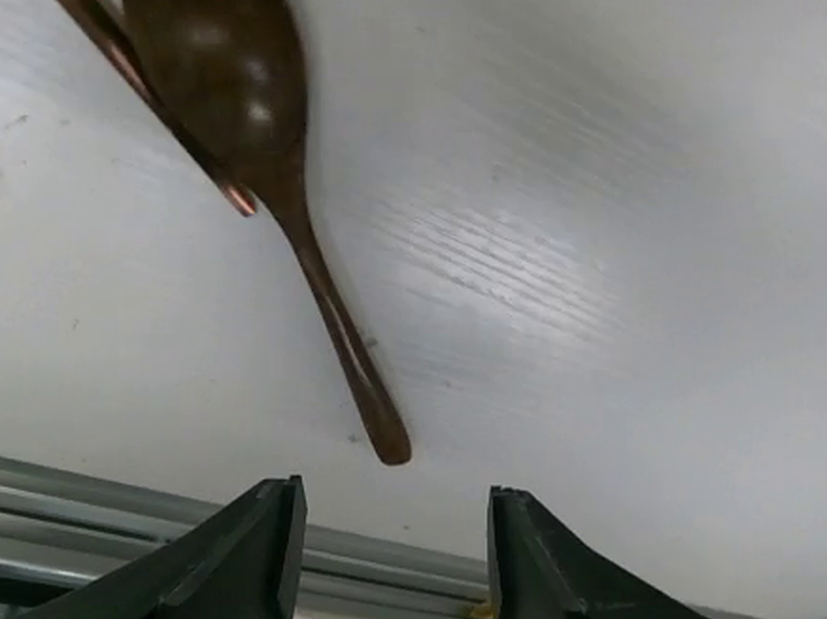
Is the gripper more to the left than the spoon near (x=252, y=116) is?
nope

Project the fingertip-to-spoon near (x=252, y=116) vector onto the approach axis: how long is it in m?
~0.066 meters

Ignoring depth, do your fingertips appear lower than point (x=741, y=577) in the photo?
nope

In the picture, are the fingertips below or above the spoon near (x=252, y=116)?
below

